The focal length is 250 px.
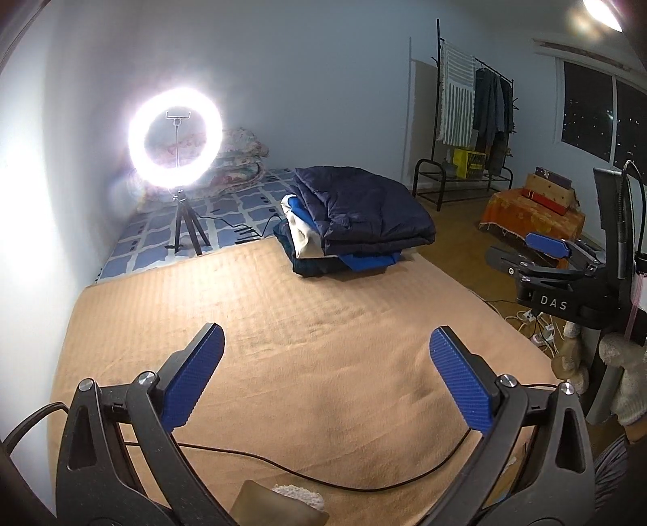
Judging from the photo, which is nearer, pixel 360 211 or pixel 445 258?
pixel 360 211

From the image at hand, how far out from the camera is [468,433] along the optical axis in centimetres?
24.2

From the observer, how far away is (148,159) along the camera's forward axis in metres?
0.49

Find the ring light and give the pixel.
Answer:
(175, 138)

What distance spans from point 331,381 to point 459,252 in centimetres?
118.7

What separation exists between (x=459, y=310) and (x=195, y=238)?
0.71m

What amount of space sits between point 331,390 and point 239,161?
1113 millimetres

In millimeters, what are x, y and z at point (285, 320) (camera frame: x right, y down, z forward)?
(-76, 126, 452)

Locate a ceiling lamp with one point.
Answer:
(602, 12)

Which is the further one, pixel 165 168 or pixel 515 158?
pixel 515 158

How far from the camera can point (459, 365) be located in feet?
0.27

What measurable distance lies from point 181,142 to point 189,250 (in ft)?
2.15

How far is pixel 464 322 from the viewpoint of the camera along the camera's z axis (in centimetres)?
43.5

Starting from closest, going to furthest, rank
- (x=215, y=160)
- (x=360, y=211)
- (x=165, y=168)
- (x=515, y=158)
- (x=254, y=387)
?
(x=254, y=387), (x=360, y=211), (x=165, y=168), (x=215, y=160), (x=515, y=158)

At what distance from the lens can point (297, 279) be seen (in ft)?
1.84

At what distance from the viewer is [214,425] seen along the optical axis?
0.831ft

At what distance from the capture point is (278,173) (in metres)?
1.49

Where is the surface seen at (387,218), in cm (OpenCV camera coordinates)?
(11.0, -6.4, 43.0)

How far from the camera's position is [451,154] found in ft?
6.32
